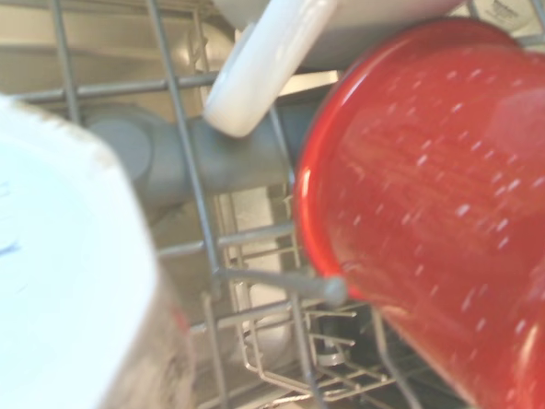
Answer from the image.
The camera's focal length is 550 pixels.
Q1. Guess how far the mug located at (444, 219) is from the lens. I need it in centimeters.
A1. 11.4 cm

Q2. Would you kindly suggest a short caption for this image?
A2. Dishes in a dishwasher rack

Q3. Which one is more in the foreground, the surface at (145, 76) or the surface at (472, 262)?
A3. the surface at (472, 262)

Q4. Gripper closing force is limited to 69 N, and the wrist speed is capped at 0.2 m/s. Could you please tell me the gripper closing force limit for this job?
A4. The gripper closing force is limited to 69 N.

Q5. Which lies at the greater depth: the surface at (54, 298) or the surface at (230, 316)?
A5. the surface at (230, 316)

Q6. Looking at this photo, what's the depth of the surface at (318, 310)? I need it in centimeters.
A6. 55.4 cm

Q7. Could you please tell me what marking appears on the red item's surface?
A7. Small white speckles

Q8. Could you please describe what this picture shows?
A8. A blurry close-up of a dishwasher's wire rack holding a speckled red mug, a white item at the left, and part of another white piece with a handle at the top.

